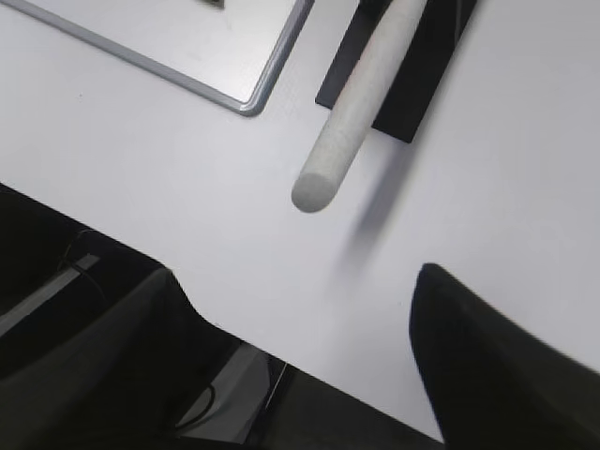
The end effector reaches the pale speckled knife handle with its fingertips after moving 0.03 m to the right, 0.03 m up and 0.10 m forward.
